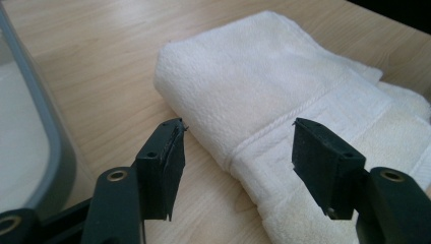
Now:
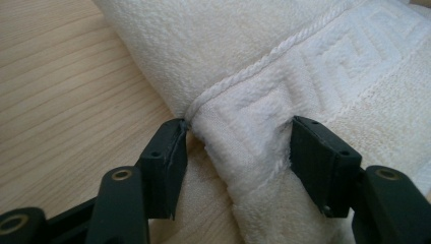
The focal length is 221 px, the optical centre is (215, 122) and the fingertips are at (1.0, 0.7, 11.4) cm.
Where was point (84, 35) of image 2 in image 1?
[154, 115]
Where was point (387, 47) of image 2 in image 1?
[356, 117]
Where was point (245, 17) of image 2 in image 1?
[256, 104]
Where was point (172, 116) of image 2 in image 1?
[218, 166]
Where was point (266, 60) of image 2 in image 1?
[271, 126]
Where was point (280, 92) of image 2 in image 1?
[283, 144]
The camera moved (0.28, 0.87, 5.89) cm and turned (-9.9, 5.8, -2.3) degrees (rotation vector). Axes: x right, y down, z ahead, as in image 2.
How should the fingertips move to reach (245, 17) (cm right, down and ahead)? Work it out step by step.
Match in image 1: (256, 104)
Lens distortion: small
Without the rotation = (256, 104) rotated by (9.9, -5.8, 2.3) degrees = (235, 66)
Disparity in y = 66 − 17 = 49 px
Pixels from centre = 66 − 122 = -56 px
Depth = (focal length × move down − pixels from centre × move ahead) ÷ disparity = (221 × 0.87 − (-56) × 5.89) ÷ 49 = (192.27 − (-329.84)) ÷ 49 = 522.11 ÷ 49 = 10.7 cm
Right of the camera = (x − centre x) × depth ÷ focal length = (245 − 215) × 10.7 ÷ 221 = 1.5 cm
Down from the camera = (y − centre y) × depth ÷ focal length = (17 − 122) × 10.7 ÷ 221 = -5.1 cm
Offset = (right, down, depth) − fingertips = (1.5, -5.1, 10.7) − (1.0, 0.7, 11.4) = (0.5, -5.8, -0.7) cm
Between the fingers? no
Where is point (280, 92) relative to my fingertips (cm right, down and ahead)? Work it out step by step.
Match in image 1: (283, 144)
Lens distortion: small
Without the rotation = (283, 144) rotated by (9.9, -5.8, 2.3) degrees = (259, 108)
Disparity in x = 259 − 280 = -21 px
Pixels from centre = 259 − 215 = 44 px
Depth = (focal length × move right − pixels from centre × move ahead) ÷ disparity = (221 × 0.28 − 44 × 5.89) ÷ (-21) = (61.88 − 259.16) ÷ (-21) = -197.28 ÷ (-21) = 9.4 cm
Right of the camera = (x − centre x) × depth ÷ focal length = (280 − 215) × 9.4 ÷ 221 = 2.8 cm
Down from the camera = (y − centre y) × depth ÷ focal length = (92 − 122) × 9.4 ÷ 221 = -1.3 cm
Offset = (right, down, depth) − fingertips = (2.8, -1.3, 9.4) − (1.0, 0.7, 11.4) = (1.8, -2.0, -2.0) cm
Between the fingers? no
